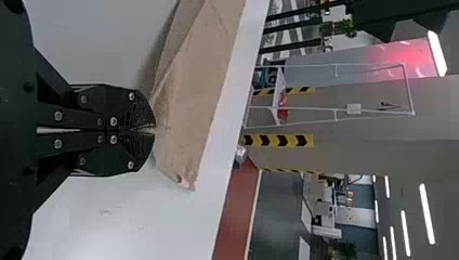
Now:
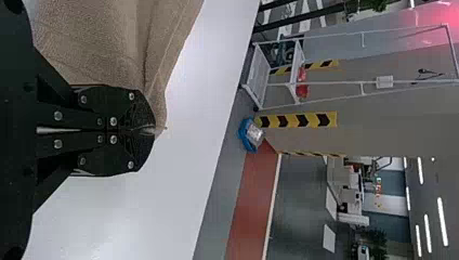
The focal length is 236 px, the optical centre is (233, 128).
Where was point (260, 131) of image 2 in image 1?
[243, 149]
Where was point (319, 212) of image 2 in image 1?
[295, 225]
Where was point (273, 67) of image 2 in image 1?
[256, 89]
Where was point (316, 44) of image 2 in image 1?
[296, 72]
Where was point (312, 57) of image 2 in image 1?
[292, 83]
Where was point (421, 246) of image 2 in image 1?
[388, 257]
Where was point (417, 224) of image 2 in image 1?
[384, 236]
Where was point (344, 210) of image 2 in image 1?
[318, 223]
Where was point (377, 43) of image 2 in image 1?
[348, 74]
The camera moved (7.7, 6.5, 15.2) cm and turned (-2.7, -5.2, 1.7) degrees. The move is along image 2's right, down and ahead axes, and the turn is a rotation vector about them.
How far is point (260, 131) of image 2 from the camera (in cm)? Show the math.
Match in image 1: (243, 149)
Lens distortion: small
With the camera's turn undone = (243, 149) rotated by (2.7, 5.2, -1.7) degrees = (265, 137)
Shift in y = 137 - 131 = 6 px, too small to triangulate
Depth by eye ~ 223.9 cm
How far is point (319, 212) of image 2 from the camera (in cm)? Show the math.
Match in image 1: (295, 225)
Lens distortion: small
With the camera's turn undone = (295, 225) rotated by (2.7, 5.2, -1.7) degrees = (320, 213)
Shift in x = 320 - 319 = 1 px, too small to triangulate
Depth by eye ~ 539.6 cm
